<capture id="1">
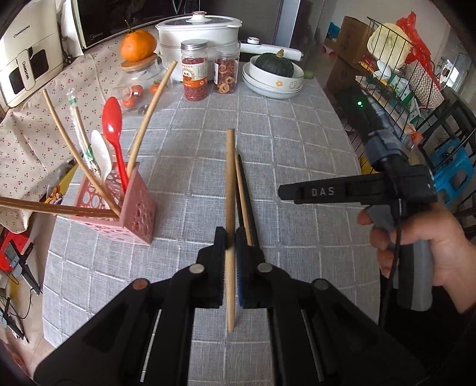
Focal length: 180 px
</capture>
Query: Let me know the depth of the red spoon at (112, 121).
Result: 5.2 inches.
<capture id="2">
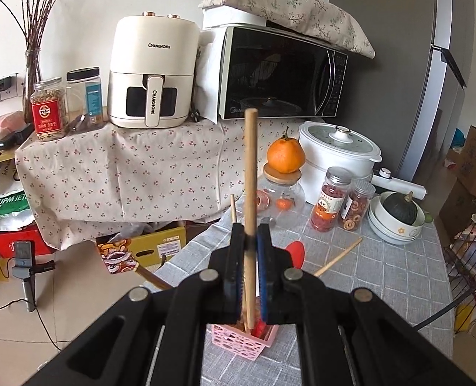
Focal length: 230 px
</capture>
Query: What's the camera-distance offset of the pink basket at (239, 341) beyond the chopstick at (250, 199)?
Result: 4.4 inches.
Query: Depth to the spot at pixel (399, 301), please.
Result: 13.2 inches.
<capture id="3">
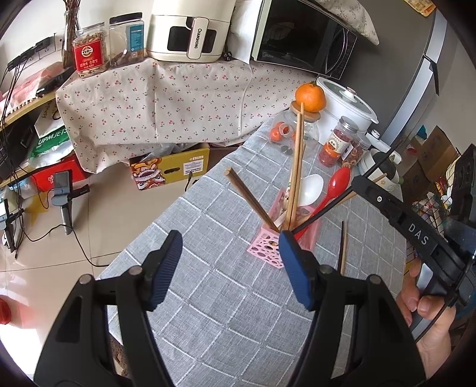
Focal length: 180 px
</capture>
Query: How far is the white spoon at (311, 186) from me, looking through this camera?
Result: 9.1 inches.
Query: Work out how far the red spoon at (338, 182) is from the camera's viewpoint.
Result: 8.1 inches.
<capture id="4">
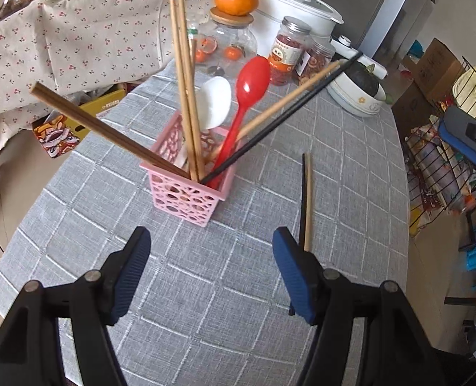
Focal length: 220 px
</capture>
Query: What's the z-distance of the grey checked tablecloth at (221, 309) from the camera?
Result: 9.2 inches.
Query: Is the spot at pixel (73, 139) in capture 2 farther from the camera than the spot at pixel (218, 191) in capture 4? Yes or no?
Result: Yes.
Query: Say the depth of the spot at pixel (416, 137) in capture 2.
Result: 24.2 inches.
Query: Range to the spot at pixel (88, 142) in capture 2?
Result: 17.9 inches.
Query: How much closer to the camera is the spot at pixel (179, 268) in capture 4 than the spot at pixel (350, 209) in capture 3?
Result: 6.1 inches.
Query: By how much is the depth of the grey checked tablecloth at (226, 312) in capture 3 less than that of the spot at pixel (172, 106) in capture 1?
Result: 6.2 inches.
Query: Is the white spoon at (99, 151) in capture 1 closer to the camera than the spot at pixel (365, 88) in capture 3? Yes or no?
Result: Yes.
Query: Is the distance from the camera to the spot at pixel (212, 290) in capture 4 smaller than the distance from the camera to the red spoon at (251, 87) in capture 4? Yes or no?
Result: No.
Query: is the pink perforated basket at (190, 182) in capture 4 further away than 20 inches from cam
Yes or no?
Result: No.
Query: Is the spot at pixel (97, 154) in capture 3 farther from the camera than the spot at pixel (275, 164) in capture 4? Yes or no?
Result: Yes.
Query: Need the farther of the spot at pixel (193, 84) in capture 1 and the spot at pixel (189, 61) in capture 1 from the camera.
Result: The spot at pixel (193, 84) in capture 1.
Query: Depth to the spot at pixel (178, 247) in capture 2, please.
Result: 26.6 inches.
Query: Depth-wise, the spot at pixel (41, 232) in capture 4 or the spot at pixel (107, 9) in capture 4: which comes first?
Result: The spot at pixel (41, 232) in capture 4.
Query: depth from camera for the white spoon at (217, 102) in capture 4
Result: 7.4 inches.
